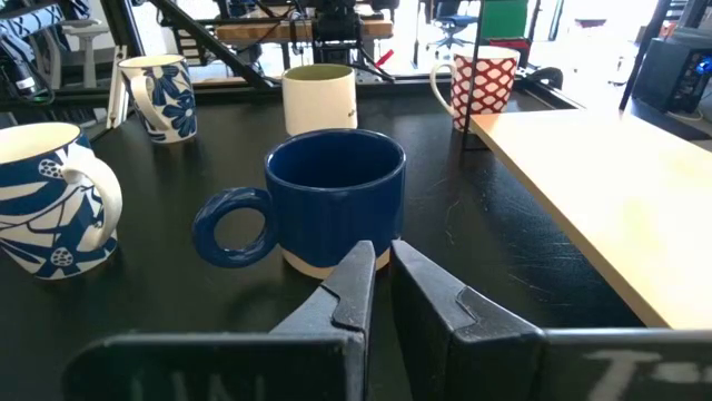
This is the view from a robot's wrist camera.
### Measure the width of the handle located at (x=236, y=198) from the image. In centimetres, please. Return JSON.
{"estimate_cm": 5.8}

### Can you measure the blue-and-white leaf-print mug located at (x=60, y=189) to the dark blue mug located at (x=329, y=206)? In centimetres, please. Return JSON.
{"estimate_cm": 19.5}

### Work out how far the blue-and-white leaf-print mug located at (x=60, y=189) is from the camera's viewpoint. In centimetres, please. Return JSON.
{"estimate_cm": 25.8}

